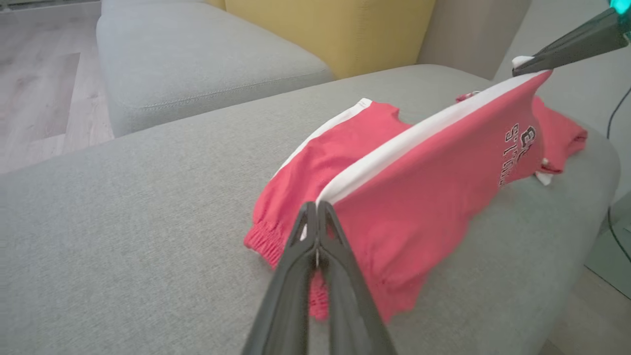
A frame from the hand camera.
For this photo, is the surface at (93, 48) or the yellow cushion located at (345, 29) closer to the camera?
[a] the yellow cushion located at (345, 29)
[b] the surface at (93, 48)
a

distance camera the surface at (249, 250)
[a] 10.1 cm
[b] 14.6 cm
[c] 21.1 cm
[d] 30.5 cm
c

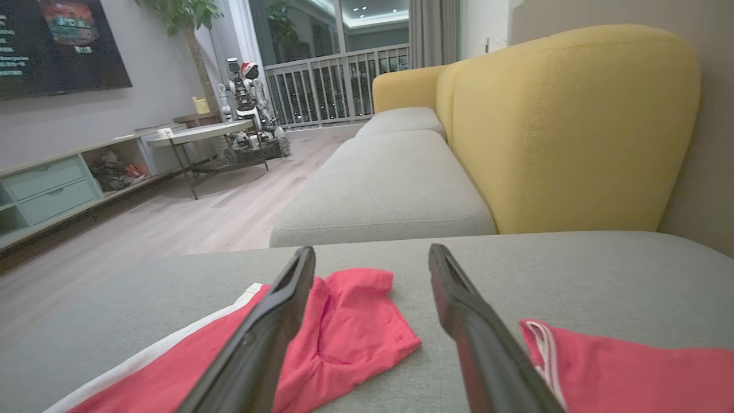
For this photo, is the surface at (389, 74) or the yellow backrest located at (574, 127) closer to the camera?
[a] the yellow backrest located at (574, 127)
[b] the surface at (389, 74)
a

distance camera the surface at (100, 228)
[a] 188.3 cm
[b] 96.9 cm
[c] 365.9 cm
a

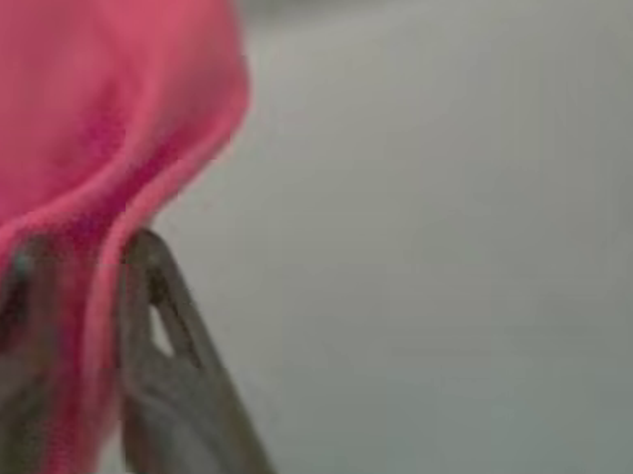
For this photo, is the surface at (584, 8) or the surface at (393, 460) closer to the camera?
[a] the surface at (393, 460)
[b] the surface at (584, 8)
a

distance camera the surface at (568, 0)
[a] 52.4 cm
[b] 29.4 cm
b

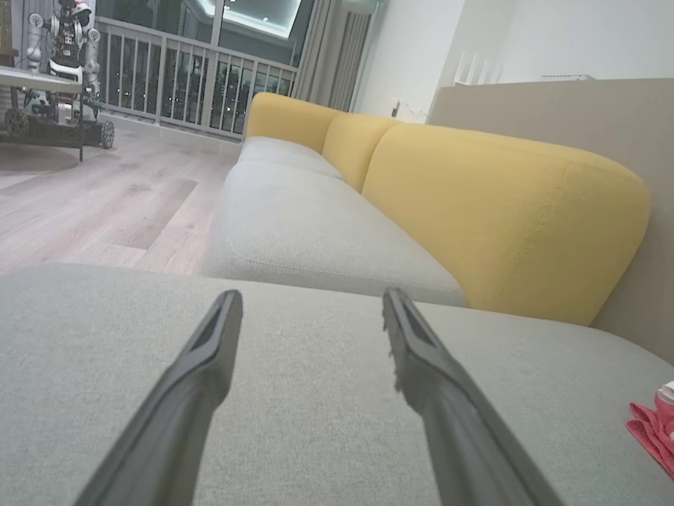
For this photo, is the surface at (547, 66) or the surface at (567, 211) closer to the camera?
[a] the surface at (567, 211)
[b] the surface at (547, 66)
a

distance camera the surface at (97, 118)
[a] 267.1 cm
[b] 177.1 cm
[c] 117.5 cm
a

